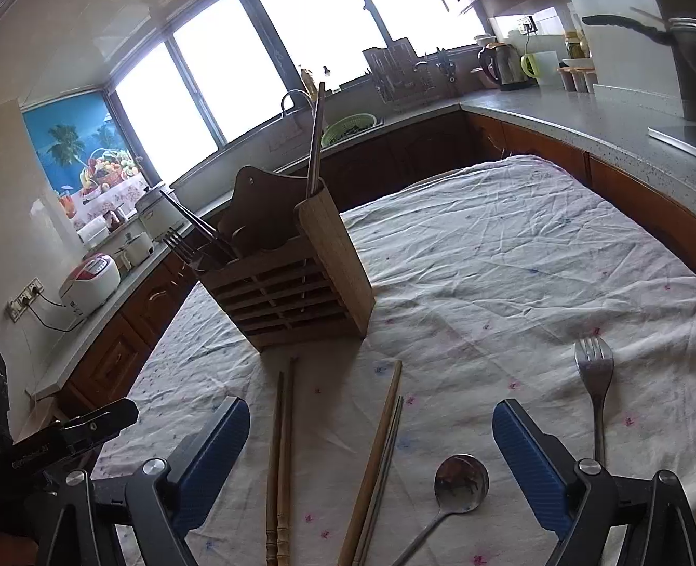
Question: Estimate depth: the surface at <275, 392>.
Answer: Measured from the camera, the surface at <275, 392> is 28.9 cm away.

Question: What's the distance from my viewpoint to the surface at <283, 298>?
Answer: Looking through the camera, the surface at <283, 298> is about 29.9 cm away.

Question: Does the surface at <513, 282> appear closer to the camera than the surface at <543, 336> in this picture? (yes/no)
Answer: no

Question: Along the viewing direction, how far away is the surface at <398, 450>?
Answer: The depth of the surface at <398, 450> is 18.9 cm.

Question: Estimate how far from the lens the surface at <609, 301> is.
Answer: The z-distance from the camera to the surface at <609, 301> is 19.3 cm.

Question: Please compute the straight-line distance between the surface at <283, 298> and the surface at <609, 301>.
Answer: The surface at <283, 298> and the surface at <609, 301> sit about 29.0 cm from each other.

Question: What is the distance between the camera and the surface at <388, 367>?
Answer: Judging by eye, the surface at <388, 367> is 25.5 cm from the camera.

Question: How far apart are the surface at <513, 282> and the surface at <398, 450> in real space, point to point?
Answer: As the crow flies, the surface at <513, 282> to the surface at <398, 450> is 18.1 cm.

